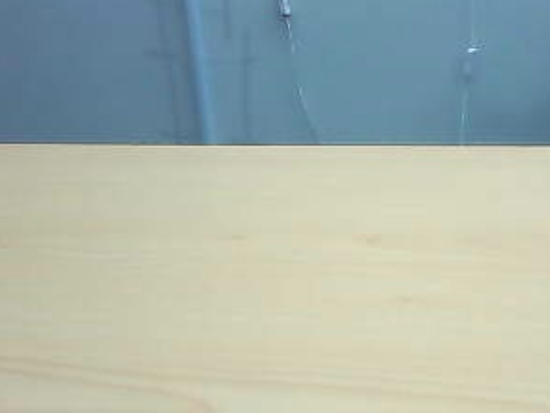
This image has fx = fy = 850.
Relative to the camera, the spot at [541, 341] sits at a depth of 1.5 ft.
Measured point to point, the spot at [522, 326] and the spot at [455, 25] are 4.9 ft apart.
The 3D distance between the spot at [541, 341] and the spot at [208, 56] comes to 5.3 ft.
The spot at [380, 142] has a depth from the camera of 6.5 ft.
The spot at [21, 402] lies at roughly 1.4 ft from the camera.
The depth of the spot at [70, 53] is 6.7 ft.
Depth comparison of the spot at [522, 326] and the spot at [208, 56]: the farther is the spot at [208, 56].
From where the picture was taken, the spot at [455, 25] is about 6.1 ft away.
